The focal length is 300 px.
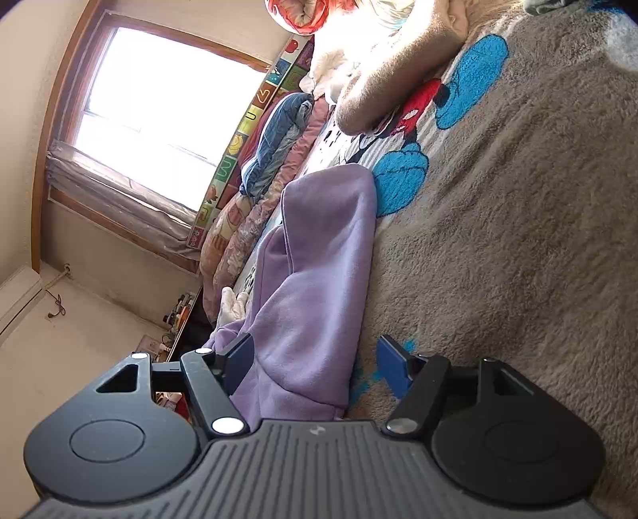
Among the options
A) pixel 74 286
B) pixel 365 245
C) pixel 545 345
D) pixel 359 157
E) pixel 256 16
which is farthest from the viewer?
pixel 74 286

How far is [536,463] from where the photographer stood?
0.036 metres

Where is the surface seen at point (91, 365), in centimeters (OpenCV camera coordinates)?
(-169.9, 72.8, 169.7)

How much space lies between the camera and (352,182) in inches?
10.94

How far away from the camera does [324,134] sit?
0.929 meters

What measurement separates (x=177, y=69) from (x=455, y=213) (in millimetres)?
2007

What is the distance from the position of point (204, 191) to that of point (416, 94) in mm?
1786

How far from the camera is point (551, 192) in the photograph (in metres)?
0.083

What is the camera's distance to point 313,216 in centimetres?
28.8

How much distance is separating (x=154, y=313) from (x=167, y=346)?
17.72 inches

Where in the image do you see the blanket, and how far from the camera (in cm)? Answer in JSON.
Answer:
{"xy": [518, 240], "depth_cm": 9.4}

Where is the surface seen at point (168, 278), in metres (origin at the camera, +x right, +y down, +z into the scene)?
(-1.165, 0.071, 2.153)

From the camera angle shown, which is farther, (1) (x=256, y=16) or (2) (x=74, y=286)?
(2) (x=74, y=286)

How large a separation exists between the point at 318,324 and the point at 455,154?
0.470ft

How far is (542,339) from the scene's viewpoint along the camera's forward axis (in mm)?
71

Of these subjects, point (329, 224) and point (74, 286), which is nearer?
point (329, 224)

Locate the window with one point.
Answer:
(168, 104)

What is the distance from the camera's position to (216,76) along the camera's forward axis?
4.794ft

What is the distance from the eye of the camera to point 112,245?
199.3 centimetres
